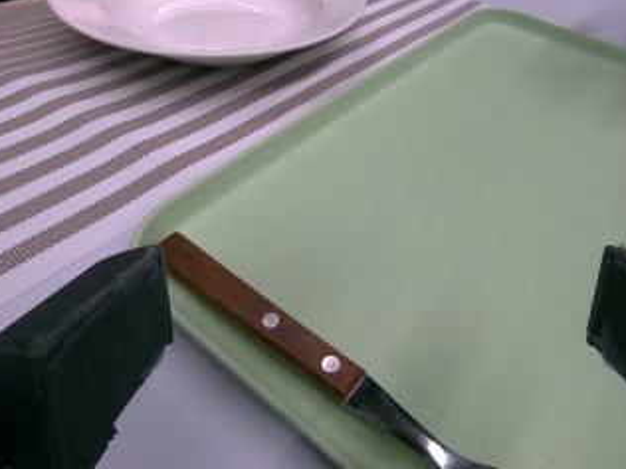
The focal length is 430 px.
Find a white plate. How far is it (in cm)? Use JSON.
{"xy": [208, 28], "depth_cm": 31.9}
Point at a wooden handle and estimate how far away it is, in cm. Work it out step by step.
Position in the image: (284, 335)
Endpoints: (249, 330), (270, 301)
Size in the image = √((270 - 249)² + (330 - 301)²) = 36 px
Real size ≈ 1.3 cm
Depth = focal length × real size / size in the image = 430 × 1.3 / 36 = 15.5 cm
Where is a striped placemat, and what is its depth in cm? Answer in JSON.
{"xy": [76, 127], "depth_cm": 23.9}
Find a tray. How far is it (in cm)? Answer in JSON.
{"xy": [418, 216], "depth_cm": 21.1}
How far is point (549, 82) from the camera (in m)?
0.313
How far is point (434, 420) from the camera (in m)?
0.146
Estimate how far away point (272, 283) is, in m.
0.178
